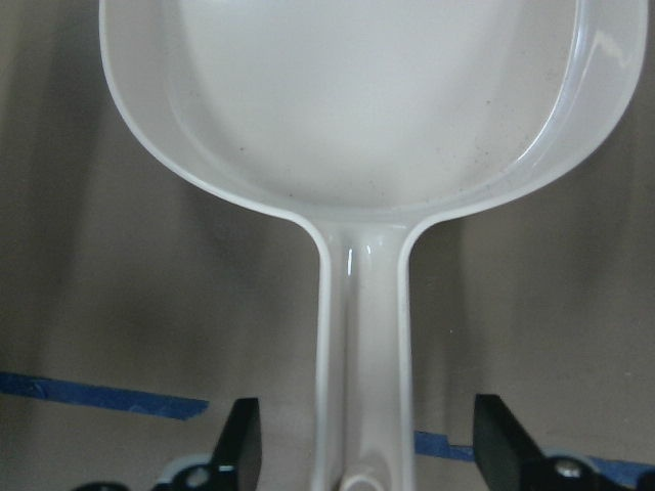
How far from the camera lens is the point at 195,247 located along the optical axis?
0.23 metres

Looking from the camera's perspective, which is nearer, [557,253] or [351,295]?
[351,295]

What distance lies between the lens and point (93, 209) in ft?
0.76

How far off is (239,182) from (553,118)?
144mm

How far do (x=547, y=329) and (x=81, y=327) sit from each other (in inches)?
8.51

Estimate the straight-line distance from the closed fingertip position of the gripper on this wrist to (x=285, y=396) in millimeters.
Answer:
67

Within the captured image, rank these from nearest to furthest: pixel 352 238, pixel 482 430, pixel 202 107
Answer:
pixel 482 430, pixel 352 238, pixel 202 107

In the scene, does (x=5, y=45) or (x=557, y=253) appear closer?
(x=557, y=253)

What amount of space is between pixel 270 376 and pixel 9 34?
0.725 ft

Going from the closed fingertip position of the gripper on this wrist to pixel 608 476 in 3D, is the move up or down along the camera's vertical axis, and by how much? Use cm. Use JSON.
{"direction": "down", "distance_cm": 4.3}

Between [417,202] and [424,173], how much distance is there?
0.01 meters

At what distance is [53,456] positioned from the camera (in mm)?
221

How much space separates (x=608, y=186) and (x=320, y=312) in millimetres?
153

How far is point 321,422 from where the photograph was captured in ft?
0.48

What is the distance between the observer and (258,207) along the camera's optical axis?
0.17 meters

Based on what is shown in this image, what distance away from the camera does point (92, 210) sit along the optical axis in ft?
0.76

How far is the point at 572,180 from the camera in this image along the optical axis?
0.723ft

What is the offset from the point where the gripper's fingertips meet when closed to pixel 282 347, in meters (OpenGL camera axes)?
(-0.033, 0.011, -0.060)

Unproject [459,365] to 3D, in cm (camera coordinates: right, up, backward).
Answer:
(5.8, -5.4, -21.4)

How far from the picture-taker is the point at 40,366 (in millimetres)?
225

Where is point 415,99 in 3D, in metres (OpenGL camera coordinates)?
(0.040, 0.069, -0.226)

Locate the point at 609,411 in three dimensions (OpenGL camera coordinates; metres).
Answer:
(0.123, -0.073, -0.209)

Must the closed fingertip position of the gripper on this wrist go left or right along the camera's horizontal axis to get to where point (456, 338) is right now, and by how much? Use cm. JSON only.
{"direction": "right", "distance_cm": 4.6}

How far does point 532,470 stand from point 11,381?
0.755ft

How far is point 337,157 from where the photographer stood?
22.4 cm

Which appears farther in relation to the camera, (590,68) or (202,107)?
(202,107)

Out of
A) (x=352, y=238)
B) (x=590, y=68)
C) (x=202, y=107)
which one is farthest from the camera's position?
(x=202, y=107)
